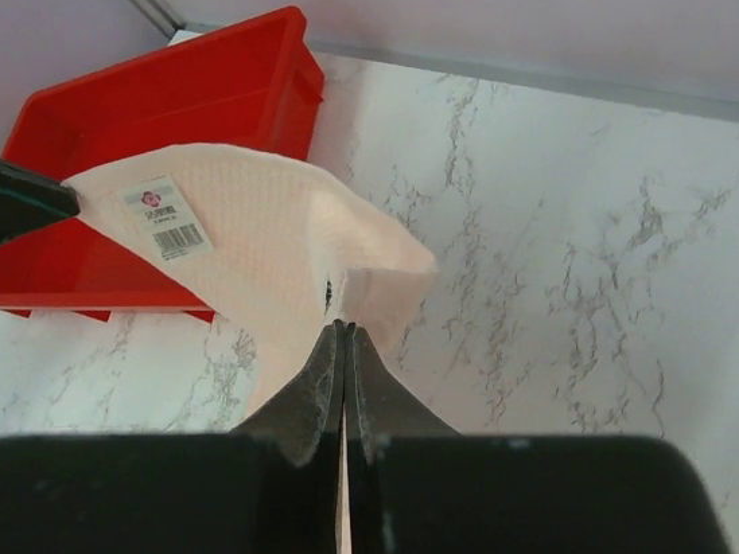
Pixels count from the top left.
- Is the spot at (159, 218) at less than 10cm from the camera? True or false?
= false
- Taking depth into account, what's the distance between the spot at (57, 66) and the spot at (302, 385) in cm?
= 76.0
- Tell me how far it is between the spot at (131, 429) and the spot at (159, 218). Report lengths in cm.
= 30.0
